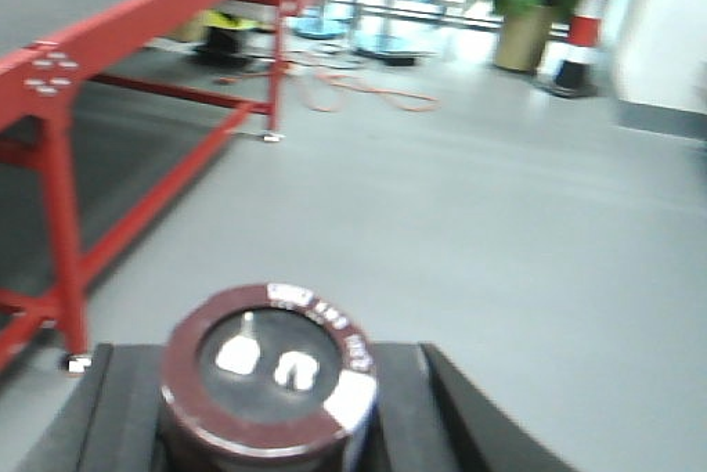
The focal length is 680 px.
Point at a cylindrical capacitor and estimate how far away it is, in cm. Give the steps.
Position in the image: (269, 388)
Opposite edges: (163, 422), (367, 422)
Apparent size = 367 - 163 = 204 px
Actual size: about 2.7 cm
Depth = focal length * actual size / apparent size = 680 * 2.7 / 204 = 9.0 cm
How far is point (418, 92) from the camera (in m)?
3.085
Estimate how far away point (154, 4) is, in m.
1.540
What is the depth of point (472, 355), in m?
1.667
